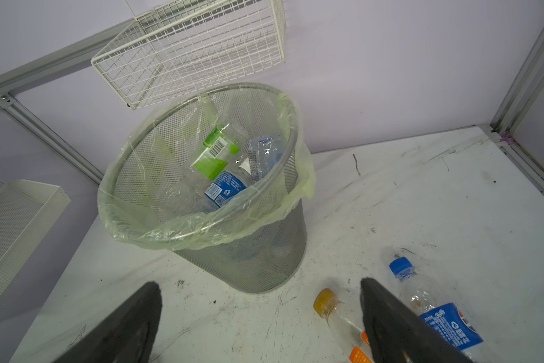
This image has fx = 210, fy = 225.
Query: Someone directly in front of the camera, looking back at it, wants to face the blue-capped bottle located at 423,297. Should they turn right or left?
Result: Left.
Query: To tow the blue-capped bottle located at 423,297 further from the centre of the photo, which side of it should the rope be tied to, left or right?
Result: Right.
